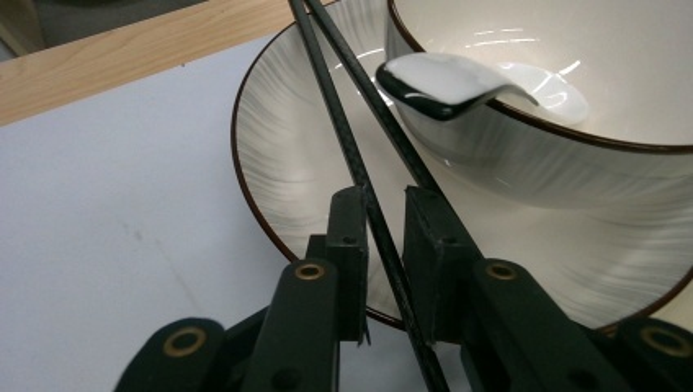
> Distance from camera to the spot at pixel (494, 43): does it exceed 7 cm?
yes
> In the actual world, the white dark-rimmed saucer at (286, 147) is how far from the spot at pixel (93, 80) in centimeters? Leave out the unit.
16.5
> Less than 40 cm between the lens and the white dark-rimmed saucer at (286, 147)?
yes
> Between the white ceramic spoon at (456, 87) and the white bowl at (572, 154), what's the distance in centimeters? Leave out the unit.
4.0
> What's the z-distance of the white bowl at (572, 154) from the camera in centimeters? Leave out the unit.
8.2
> What distance separates the white ceramic spoon at (456, 87) from the camera in centimeters? Leave out the unit.
6.2
> What's the camera's distance to the spot at pixel (525, 319) in centimeters? Leave out the unit.
5.4
> Depth reading at the spot at pixel (177, 296) in centimeters? Leave out the unit.
13.2
